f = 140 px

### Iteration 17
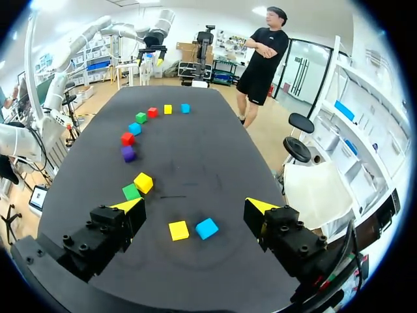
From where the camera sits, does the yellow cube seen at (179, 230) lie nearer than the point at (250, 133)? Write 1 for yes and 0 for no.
1
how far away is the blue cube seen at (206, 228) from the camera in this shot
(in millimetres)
224 millimetres
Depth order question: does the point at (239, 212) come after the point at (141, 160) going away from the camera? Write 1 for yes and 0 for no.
0
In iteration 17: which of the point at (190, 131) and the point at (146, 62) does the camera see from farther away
The point at (146, 62)

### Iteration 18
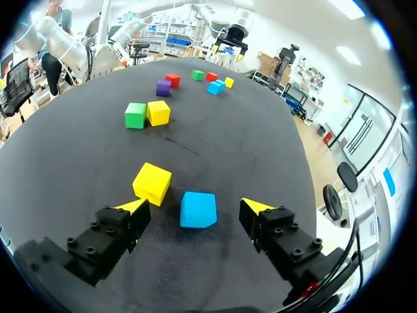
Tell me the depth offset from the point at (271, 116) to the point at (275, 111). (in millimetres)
65 millimetres
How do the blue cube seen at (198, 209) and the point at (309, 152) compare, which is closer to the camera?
The blue cube seen at (198, 209)
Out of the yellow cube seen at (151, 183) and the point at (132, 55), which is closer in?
The yellow cube seen at (151, 183)

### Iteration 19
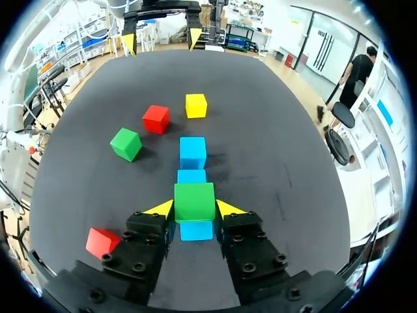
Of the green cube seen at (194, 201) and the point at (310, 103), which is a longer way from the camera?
The point at (310, 103)
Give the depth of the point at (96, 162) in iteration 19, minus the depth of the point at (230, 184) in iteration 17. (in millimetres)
-175 millimetres
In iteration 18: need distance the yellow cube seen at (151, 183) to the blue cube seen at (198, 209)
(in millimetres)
50 millimetres
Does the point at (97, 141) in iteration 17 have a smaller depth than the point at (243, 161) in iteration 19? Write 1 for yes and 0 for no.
0
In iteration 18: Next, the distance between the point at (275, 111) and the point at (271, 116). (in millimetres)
101 millimetres
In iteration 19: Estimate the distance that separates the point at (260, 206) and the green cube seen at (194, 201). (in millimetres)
108 millimetres
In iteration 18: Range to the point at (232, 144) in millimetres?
242 millimetres
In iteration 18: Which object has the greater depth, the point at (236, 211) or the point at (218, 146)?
The point at (218, 146)
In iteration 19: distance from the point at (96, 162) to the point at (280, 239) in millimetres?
282 millimetres
